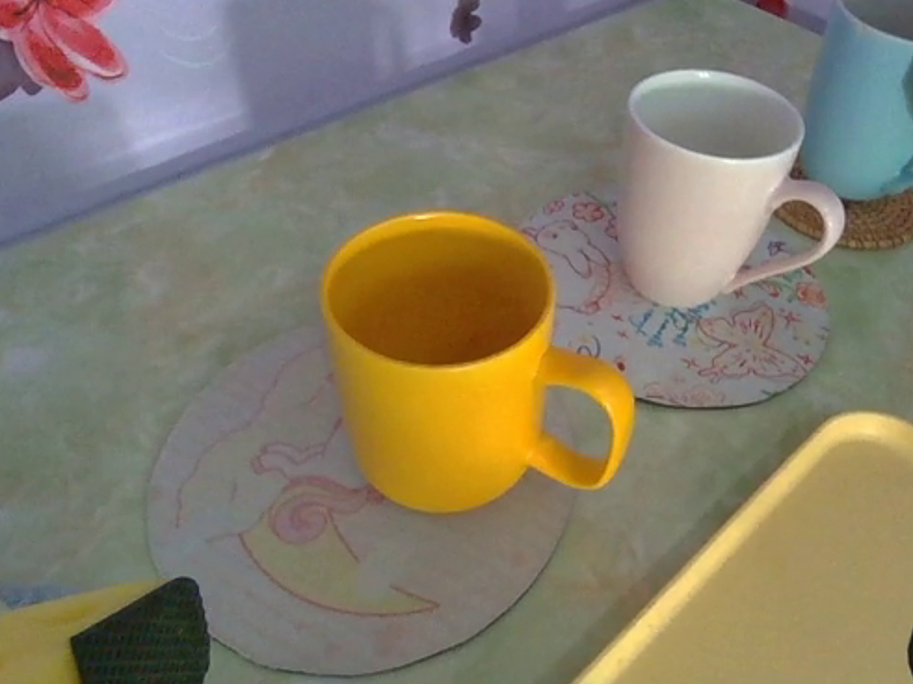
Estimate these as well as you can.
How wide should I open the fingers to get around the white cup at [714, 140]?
Approximately 9.2 cm.

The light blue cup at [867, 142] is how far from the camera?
Approximately 40.6 cm.

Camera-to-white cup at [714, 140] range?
Approximately 37.9 cm.

